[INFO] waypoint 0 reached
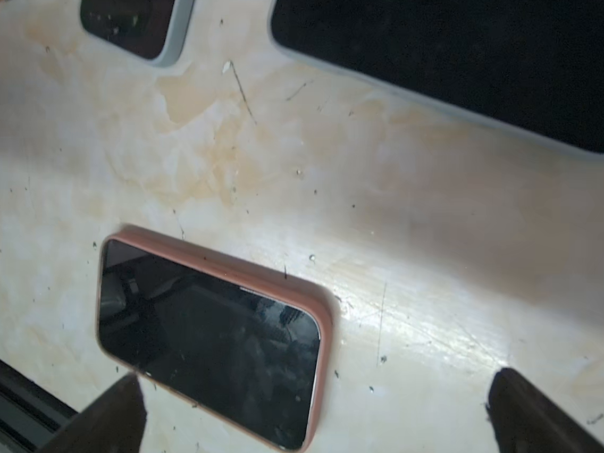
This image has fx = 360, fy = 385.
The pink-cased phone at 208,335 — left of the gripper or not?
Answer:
yes
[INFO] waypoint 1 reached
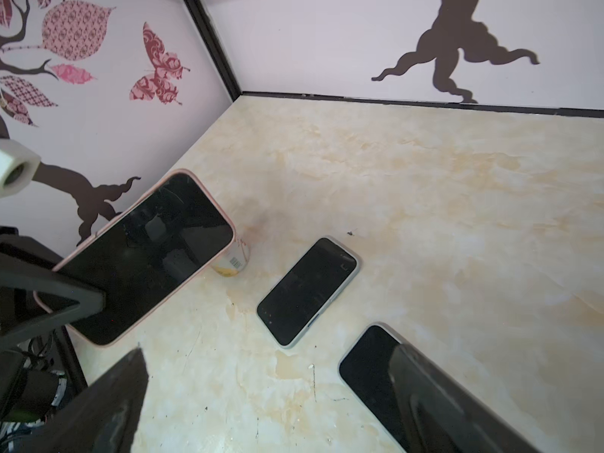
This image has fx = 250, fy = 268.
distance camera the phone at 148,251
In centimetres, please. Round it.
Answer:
20 cm
